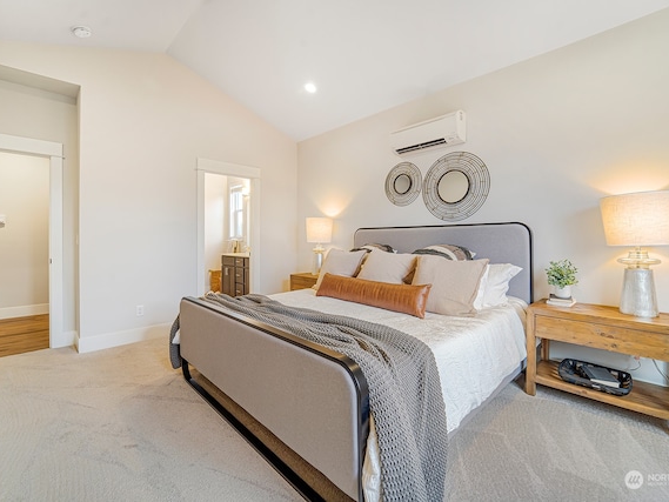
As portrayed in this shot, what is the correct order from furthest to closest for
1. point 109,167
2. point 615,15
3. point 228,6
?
point 109,167 → point 228,6 → point 615,15

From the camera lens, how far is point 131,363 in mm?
2840

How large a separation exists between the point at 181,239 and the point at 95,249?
2.67ft

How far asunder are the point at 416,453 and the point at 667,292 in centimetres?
215

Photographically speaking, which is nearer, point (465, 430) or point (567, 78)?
point (465, 430)

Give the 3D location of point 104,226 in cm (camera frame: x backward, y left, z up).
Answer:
(-325, 232, 25)

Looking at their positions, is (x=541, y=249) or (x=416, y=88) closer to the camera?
(x=541, y=249)

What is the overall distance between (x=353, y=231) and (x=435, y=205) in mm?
1173

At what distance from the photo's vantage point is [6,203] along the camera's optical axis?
4.44 m

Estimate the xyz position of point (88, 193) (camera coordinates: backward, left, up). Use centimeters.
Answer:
(-315, 240, 56)

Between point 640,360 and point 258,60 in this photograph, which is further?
point 258,60

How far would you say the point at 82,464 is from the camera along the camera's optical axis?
1.59 m

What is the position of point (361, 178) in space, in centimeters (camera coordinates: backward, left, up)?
(-391, -34, 90)

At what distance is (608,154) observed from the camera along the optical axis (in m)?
2.23

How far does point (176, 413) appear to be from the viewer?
80.4 inches

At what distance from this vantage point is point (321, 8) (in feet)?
8.31

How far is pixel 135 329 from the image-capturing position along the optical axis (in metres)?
3.45

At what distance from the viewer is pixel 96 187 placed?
3.20m

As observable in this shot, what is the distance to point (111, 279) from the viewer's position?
10.8ft

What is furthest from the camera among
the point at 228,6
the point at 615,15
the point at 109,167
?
the point at 109,167

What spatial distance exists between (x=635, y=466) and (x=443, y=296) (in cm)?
122

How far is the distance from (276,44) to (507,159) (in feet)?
7.80

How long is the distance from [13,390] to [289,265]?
9.99 feet
